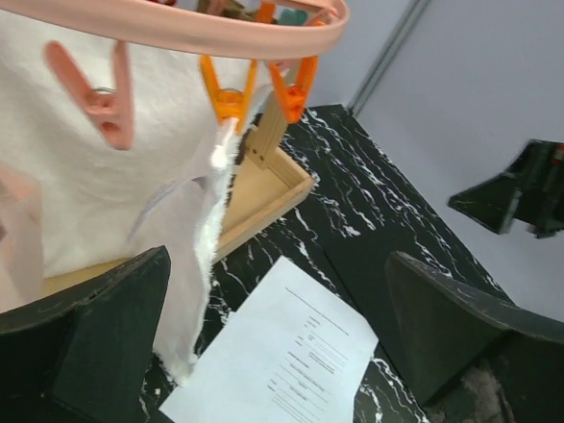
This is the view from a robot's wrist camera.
the point at x=246, y=294 depth estimate	57.7 centimeters.
farther from viewpoint the point at x=240, y=237 vs the point at x=187, y=283	The point at x=240, y=237.
spatial distance the point at x=269, y=176 to the point at x=543, y=86	54.5 centimeters.
the point at x=269, y=176 depth (from camera)	74.1 centimeters.
the point at x=543, y=86 depth	69.3 centimeters.
the point at x=356, y=287–the point at x=562, y=211 distance	35.6 centimeters.
